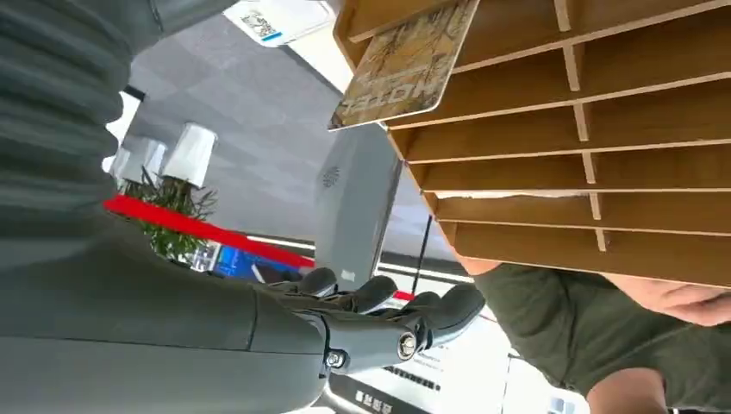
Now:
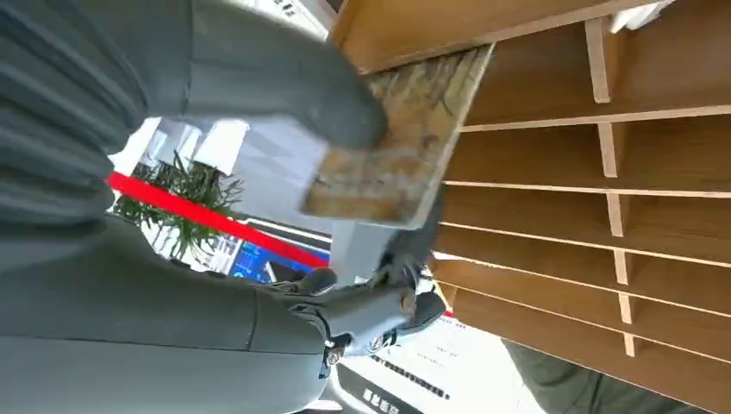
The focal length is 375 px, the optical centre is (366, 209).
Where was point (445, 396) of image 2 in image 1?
[435, 387]
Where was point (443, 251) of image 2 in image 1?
[444, 188]
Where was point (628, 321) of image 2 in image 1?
[598, 217]
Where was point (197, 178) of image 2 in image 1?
[168, 193]
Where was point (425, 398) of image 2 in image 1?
[416, 391]
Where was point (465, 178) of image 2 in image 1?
[461, 112]
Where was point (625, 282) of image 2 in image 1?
[593, 181]
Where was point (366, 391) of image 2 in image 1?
[358, 392]
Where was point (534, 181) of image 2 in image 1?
[518, 104]
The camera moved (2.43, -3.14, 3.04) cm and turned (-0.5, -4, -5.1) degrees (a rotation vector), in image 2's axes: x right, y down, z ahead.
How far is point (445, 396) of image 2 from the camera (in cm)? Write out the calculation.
In image 1: (435, 387)
Lens distortion: small
Without the rotation = (435, 387) rotated by (0.5, 4, 5.1) degrees = (446, 392)
Disparity in y = 392 - 396 = -4 px, too small to triangulate
Depth by eye ≈ 500.4 cm
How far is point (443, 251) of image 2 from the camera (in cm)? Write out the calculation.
In image 1: (444, 188)
Lens distortion: small
Without the rotation = (444, 188) rotated by (0.5, 4, 5.1) degrees = (474, 193)
Disparity in y = 193 - 251 = -58 px
Pixels from centre = 193 - 209 = -16 px
Depth = (focal length × move down - pixels from centre × move ahead) / disparity = (375 × (-3.14) - (-16) × 3.04) / (-58) = (-1177.5 - (-48.64)) / (-58) = -1128.86 / (-58) = 19.5 cm
